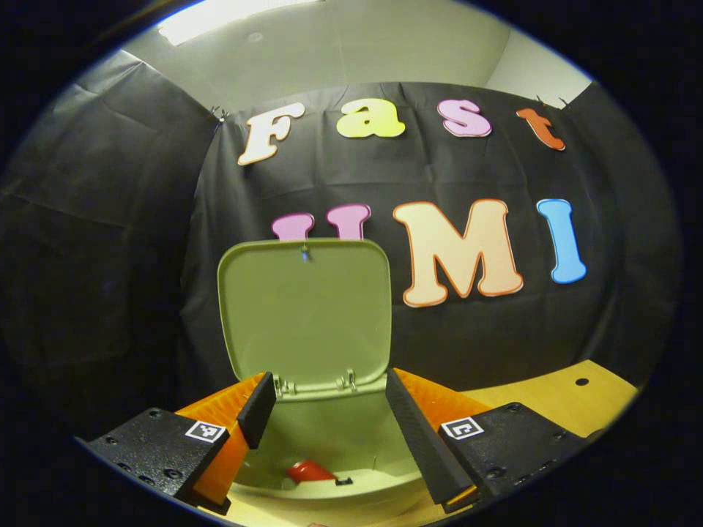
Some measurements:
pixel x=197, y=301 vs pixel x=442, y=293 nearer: Pixel x=442, y=293.
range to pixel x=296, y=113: 712 mm.
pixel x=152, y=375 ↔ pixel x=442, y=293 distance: 911 mm.
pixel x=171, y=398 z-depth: 491 mm.
